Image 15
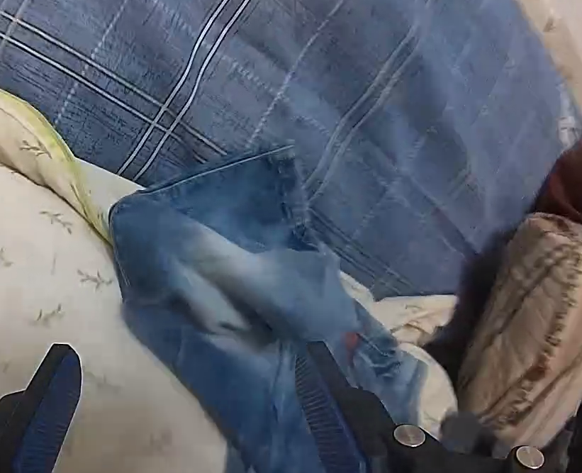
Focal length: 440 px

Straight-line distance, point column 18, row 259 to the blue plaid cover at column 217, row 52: 24.4 cm.
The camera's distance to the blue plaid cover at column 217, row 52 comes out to 35.4 cm.
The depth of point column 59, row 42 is 29.0 cm.
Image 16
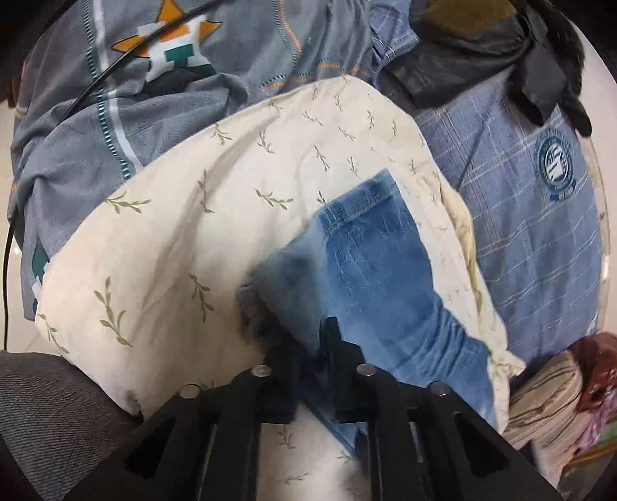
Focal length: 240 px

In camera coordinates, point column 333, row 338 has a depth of 9.2 cm.
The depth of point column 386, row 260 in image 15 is 53.4 cm.
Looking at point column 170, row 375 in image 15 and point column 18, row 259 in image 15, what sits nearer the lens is point column 18, row 259 in image 15.
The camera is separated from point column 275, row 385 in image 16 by 7.0 cm.
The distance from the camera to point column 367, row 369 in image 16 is 7.6 cm.
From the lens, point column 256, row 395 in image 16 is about 6.1 cm away.
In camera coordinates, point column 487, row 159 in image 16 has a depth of 27.4 cm.
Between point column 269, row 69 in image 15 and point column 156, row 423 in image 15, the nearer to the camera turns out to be point column 156, row 423 in image 15.
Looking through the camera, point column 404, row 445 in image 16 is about 4.1 cm away.
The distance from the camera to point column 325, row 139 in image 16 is 14.1 cm.
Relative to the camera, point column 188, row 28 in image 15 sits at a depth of 33.3 cm.
